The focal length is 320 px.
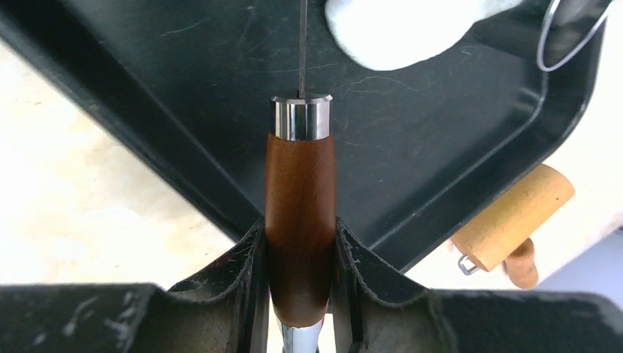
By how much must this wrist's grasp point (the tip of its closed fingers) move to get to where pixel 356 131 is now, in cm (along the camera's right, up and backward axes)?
(2.9, 4.7, -2.7)

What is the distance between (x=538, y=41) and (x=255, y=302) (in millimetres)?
160

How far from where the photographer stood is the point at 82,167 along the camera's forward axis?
12.8cm

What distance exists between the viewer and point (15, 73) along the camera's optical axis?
105 mm

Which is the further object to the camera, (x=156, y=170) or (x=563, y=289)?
(x=563, y=289)

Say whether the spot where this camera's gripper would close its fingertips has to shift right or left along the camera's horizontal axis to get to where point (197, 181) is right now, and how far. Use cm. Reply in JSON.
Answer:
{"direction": "left", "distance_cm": 4.3}

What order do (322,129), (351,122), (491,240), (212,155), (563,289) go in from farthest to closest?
(563,289) > (491,240) > (351,122) > (212,155) > (322,129)

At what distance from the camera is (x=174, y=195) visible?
0.150 metres

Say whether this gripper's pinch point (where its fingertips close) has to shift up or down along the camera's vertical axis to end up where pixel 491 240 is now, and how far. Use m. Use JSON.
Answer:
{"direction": "down", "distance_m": 0.027}

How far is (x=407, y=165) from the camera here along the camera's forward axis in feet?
0.677

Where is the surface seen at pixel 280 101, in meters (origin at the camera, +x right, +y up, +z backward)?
(-0.010, 0.024, -0.098)

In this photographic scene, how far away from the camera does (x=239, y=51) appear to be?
0.428ft

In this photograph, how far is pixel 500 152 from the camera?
9.47 inches

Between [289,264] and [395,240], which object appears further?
[395,240]

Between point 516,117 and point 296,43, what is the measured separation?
18.5 centimetres

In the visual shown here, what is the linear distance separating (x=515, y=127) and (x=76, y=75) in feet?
0.878

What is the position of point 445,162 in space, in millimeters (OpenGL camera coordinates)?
(94, 11, -222)

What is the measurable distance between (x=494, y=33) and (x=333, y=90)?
0.299ft

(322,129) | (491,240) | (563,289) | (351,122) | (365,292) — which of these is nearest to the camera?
(365,292)

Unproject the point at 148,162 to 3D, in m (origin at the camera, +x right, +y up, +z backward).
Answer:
(-0.058, 0.006, -0.112)

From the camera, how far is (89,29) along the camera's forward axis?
105 mm

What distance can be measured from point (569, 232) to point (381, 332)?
472 millimetres

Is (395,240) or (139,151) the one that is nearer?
(139,151)

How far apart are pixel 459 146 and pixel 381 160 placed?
0.066m

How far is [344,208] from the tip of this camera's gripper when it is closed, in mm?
58

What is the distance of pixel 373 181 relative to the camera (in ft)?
0.658

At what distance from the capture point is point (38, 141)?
11.7cm
